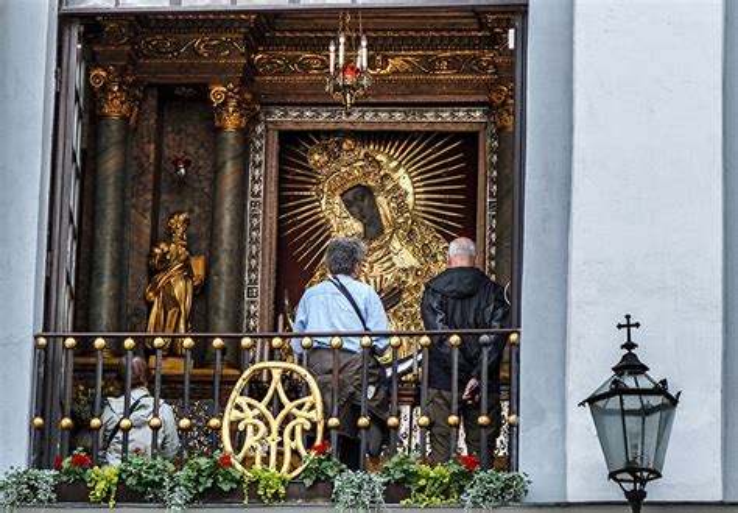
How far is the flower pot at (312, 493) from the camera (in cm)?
1470.3
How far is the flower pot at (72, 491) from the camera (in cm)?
1485.9
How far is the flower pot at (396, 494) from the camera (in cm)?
1460.2
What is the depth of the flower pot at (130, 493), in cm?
1480.5
